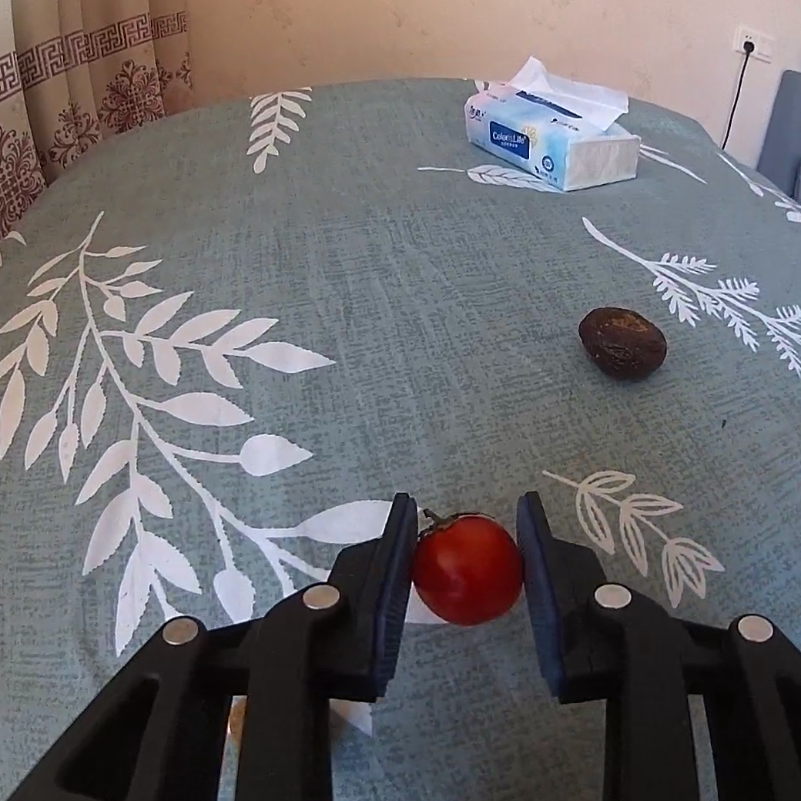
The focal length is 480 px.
distance from the red tomato at pixel x=468, y=568 to the dark brown wrinkled fruit at pixel x=622, y=344 is roughly 12.7 cm
From the table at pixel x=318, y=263 to the tissue pack at pixel x=553, y=140 it is 19.0 cm.
To grasp the dark brown wrinkled fruit, the gripper must open about 3.8 cm.
Seen from the camera, of the tissue pack and the dark brown wrinkled fruit the further one is the tissue pack.
